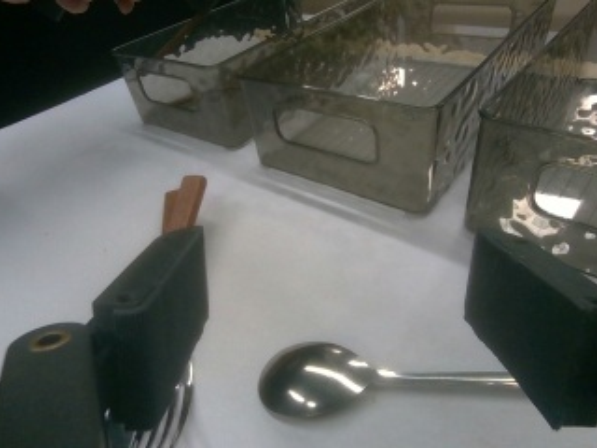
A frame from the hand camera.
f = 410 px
The estimated depth of point (448, 109) from the camera is 9 inches.
Point (583, 66) lies at roughly 15 inches from the camera.
The camera depth at the polished metal spoon at (321, 379) is 7 inches.
The camera is separated from point (181, 36) by 18 inches.
The nearer to the camera, of point (150, 350) and point (416, 387), is point (150, 350).
Of point (114, 308) and point (558, 155), the camera is closer to point (114, 308).
